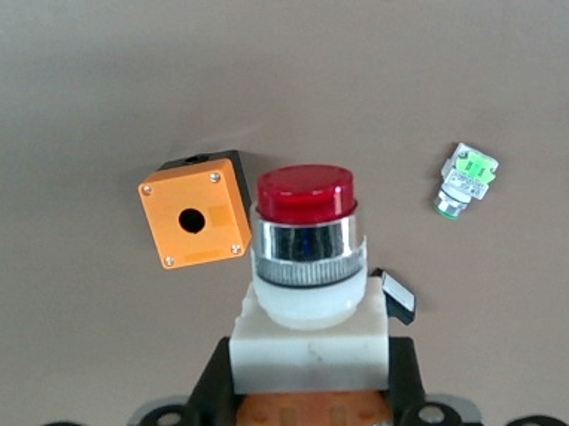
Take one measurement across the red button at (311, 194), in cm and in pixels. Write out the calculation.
Actual size ≈ 2.2 cm
Endpoints: (258, 194), (353, 194)
Size in the image = 353 - 258 = 95 px
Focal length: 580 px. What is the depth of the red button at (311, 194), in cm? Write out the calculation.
Distance = focal length × actual size / size in the image = 580 × 2.2 / 95 = 13.4 cm
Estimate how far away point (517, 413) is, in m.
0.59
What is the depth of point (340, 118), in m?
0.51
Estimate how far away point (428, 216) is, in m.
0.54
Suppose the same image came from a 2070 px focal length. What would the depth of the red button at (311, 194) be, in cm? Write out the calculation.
Distance = focal length × actual size / size in the image = 2070 × 2.2 / 95 = 47.9 cm
